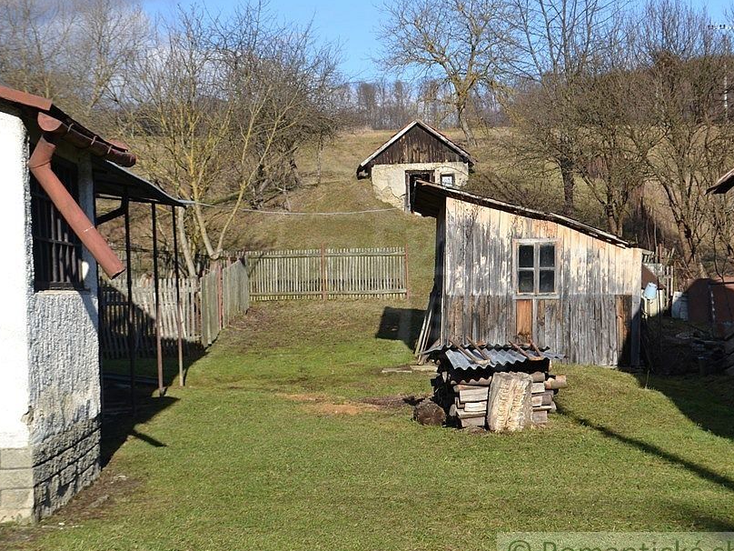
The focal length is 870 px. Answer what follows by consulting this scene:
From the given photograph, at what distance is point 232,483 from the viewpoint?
8.85 metres

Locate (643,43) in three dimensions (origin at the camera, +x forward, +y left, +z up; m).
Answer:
(31.42, -9.99, 8.38)

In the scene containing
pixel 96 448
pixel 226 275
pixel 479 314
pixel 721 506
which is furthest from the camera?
pixel 226 275

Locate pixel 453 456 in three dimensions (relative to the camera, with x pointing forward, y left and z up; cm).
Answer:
(1005, -100, -208)

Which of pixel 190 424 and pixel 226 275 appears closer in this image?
pixel 190 424

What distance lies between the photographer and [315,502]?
806 centimetres

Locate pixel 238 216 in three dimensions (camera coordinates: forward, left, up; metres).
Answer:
(40.45, 5.97, 2.72)

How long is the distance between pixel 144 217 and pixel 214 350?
57.7ft

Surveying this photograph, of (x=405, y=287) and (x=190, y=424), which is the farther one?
(x=405, y=287)

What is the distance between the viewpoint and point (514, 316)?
700 inches

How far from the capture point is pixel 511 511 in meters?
7.58

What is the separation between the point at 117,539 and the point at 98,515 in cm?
98

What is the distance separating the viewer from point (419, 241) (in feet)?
122

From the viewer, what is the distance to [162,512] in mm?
7822

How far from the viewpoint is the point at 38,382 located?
7.56m

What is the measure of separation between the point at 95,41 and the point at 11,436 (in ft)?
108

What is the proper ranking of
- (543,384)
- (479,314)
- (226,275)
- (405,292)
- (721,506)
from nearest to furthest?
(721,506), (543,384), (479,314), (226,275), (405,292)

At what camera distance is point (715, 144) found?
28650 mm

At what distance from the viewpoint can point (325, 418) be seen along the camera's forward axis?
12.7 metres

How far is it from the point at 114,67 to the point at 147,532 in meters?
30.5

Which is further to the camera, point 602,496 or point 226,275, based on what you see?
point 226,275

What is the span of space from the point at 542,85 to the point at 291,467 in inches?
1139

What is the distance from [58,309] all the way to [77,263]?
3.44ft
